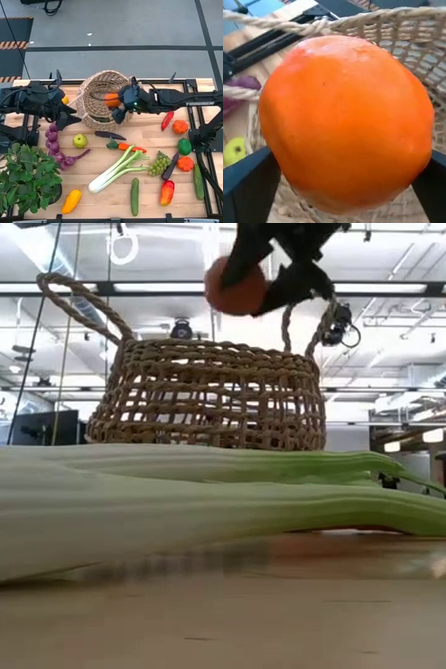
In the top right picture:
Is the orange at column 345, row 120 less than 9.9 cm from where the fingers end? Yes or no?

yes

